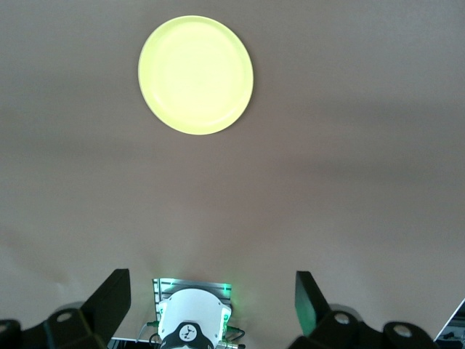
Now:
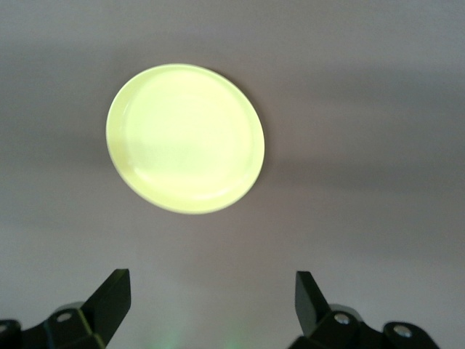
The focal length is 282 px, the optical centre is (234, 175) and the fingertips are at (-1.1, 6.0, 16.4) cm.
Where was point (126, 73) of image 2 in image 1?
[155, 22]
